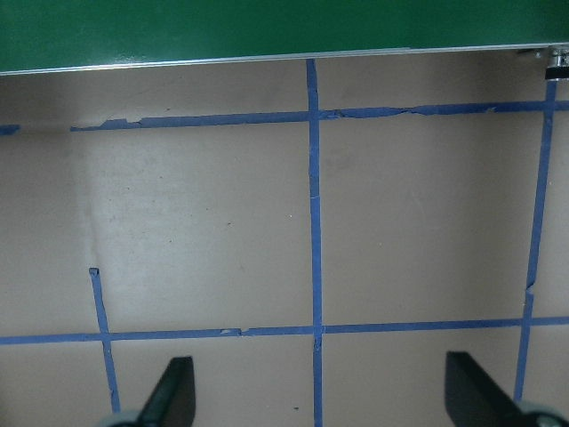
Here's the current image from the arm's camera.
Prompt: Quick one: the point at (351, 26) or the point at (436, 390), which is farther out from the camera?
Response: The point at (436, 390).

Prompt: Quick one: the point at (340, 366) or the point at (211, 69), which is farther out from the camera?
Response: The point at (340, 366).

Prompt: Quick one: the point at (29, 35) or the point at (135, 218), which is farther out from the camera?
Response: The point at (135, 218).

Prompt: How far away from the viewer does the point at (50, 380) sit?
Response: 49.2 cm.

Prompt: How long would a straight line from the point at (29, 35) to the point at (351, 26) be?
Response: 26.4 cm.

